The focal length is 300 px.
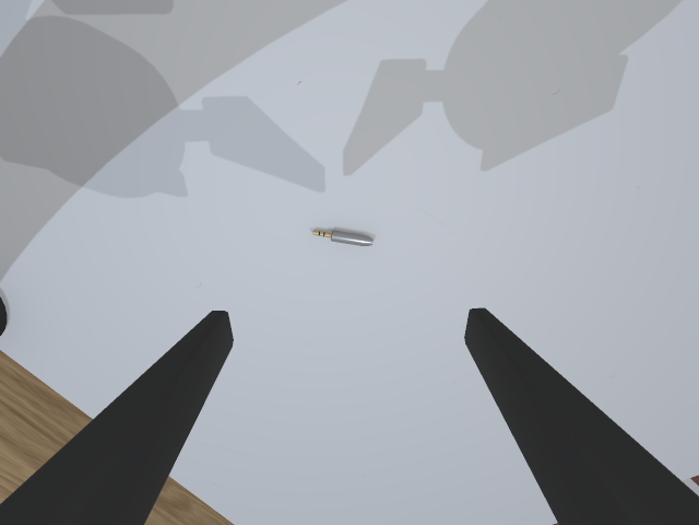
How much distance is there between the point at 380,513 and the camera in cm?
38.4

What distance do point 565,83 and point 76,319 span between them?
15.69 inches

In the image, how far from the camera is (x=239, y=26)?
17.4 centimetres

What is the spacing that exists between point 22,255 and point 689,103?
0.482 m

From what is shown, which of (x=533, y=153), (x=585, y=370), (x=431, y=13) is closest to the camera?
(x=431, y=13)

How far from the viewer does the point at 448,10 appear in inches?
6.97

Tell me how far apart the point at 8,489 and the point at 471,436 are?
55.4 cm

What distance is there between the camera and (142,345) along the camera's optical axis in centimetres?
25.8

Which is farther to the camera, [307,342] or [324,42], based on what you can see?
[307,342]

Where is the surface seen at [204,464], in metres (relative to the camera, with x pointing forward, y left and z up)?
(0.325, 0.156, -0.217)

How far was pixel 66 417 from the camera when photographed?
1.472ft

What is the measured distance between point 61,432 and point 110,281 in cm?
38.5

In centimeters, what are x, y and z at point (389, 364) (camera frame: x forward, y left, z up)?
(28.5, -3.8, -9.6)

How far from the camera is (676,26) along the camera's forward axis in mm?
188

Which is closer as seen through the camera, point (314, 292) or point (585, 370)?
point (314, 292)

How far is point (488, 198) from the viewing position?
0.225 m

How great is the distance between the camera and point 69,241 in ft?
0.714

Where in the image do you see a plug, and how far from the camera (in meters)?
(346,237), 0.222 meters
